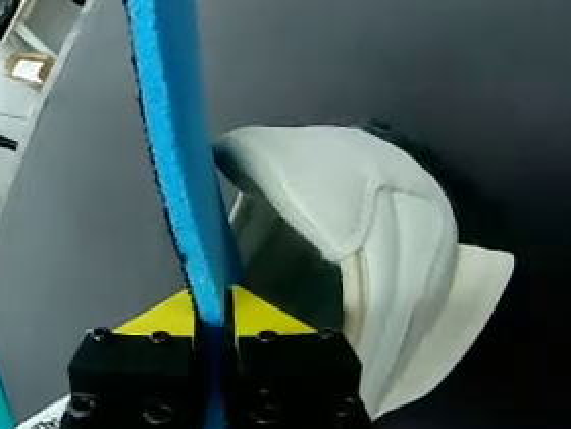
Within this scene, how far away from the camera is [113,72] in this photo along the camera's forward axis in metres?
0.500

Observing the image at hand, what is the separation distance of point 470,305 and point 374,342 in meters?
0.044

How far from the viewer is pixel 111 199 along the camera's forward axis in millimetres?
404

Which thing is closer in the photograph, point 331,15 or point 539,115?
point 539,115

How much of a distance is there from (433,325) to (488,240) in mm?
66

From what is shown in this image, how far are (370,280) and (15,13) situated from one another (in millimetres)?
2595

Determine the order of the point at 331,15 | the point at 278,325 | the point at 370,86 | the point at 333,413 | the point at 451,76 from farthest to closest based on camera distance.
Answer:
1. the point at 331,15
2. the point at 370,86
3. the point at 451,76
4. the point at 278,325
5. the point at 333,413

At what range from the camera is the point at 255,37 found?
32.4 centimetres

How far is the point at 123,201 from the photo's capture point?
0.387m

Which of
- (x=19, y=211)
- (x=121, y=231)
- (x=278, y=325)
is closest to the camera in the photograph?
(x=278, y=325)

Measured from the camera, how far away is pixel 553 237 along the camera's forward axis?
0.522 feet

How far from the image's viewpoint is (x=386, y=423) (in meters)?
0.184

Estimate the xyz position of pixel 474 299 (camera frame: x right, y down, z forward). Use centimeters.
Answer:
(6.6, 3.2, 14.0)

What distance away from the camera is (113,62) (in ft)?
1.680

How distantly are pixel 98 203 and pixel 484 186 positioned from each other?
14.47 inches

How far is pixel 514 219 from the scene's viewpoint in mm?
173

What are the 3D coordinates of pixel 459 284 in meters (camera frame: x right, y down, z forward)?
(0.059, 0.026, 0.137)

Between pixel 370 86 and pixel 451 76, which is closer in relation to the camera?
pixel 451 76

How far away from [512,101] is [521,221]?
0.189 ft

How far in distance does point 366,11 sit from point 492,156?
13.4cm

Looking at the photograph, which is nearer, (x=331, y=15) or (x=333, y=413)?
(x=333, y=413)

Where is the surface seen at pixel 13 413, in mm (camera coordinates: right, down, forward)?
(-326, 278, 433)

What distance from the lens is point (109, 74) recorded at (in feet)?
1.662
